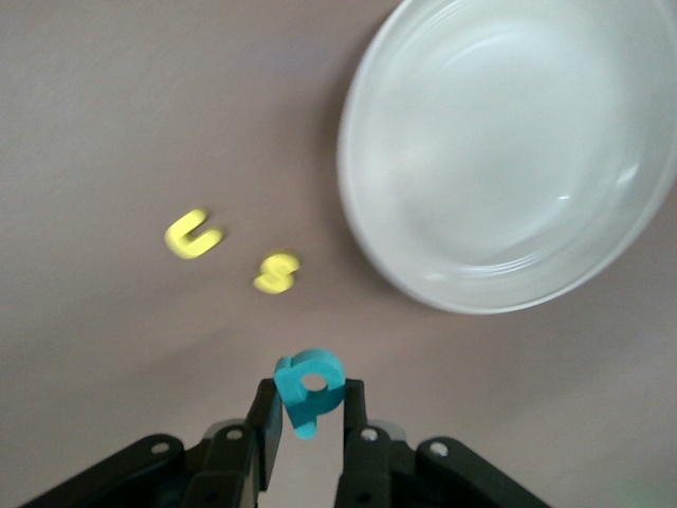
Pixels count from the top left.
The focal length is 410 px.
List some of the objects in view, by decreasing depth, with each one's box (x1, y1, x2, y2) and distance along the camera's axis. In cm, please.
1. yellow letter: [254, 252, 300, 294]; 24.5 cm
2. white bowl: [338, 0, 677, 313]; 24.2 cm
3. yellow letter: [165, 207, 224, 259]; 22.8 cm

